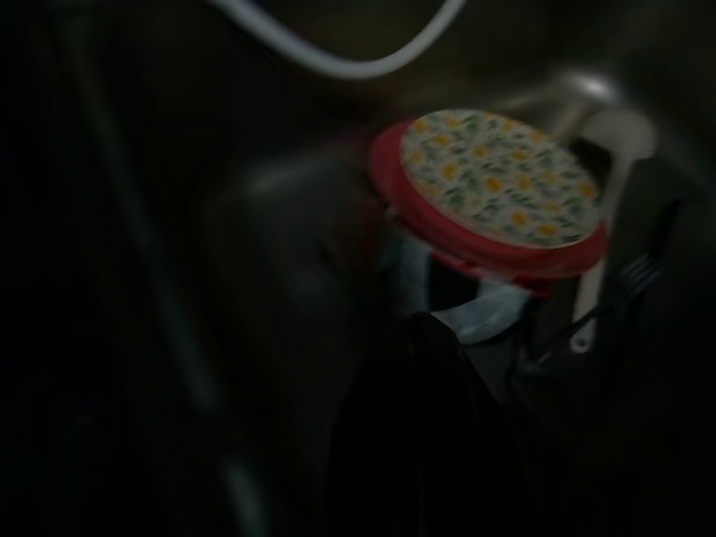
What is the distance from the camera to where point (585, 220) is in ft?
1.23

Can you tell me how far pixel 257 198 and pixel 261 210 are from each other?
0.01 m

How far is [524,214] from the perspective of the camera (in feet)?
1.21

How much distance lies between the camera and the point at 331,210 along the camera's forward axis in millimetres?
363

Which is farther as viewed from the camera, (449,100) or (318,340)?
(449,100)

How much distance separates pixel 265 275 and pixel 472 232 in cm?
15.4

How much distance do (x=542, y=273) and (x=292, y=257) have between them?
176 mm

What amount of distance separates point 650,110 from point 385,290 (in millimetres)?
363

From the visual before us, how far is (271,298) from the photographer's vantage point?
317 millimetres

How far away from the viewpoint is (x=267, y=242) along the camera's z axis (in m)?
0.34

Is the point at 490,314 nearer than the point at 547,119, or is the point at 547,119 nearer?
the point at 490,314

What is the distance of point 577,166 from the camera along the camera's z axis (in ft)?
1.38

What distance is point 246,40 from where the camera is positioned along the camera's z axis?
263 mm

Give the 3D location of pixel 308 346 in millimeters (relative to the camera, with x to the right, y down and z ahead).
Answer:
(-36, 53, 305)

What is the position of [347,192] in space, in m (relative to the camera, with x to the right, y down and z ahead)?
(-0.012, -0.061, 0.373)

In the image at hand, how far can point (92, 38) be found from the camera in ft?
0.61

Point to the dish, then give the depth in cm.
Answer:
(498, 184), 38.4 cm
